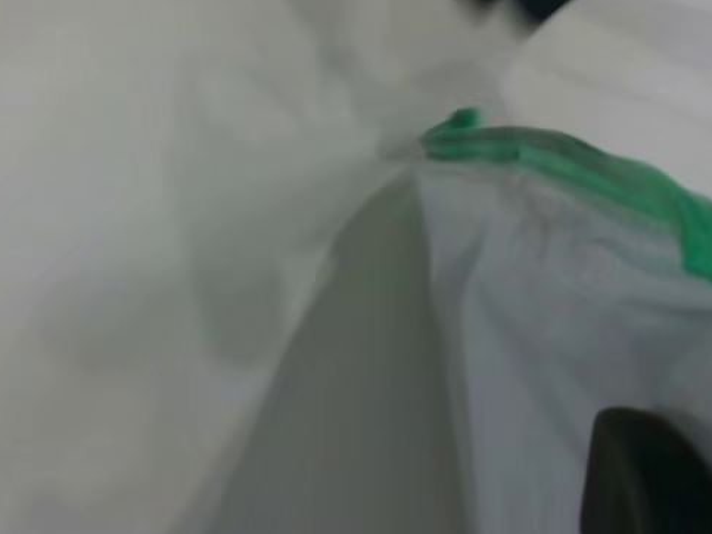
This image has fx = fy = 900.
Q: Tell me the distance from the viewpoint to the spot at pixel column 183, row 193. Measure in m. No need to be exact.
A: 0.33 metres
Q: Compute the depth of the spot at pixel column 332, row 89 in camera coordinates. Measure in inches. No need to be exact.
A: 16 inches
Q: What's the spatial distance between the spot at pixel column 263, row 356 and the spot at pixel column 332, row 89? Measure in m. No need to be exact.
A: 0.14 metres
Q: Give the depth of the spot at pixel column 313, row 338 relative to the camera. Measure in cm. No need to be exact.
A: 31 centimetres
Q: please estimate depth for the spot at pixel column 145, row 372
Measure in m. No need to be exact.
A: 0.28 metres
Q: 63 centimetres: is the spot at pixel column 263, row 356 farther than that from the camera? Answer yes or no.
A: No
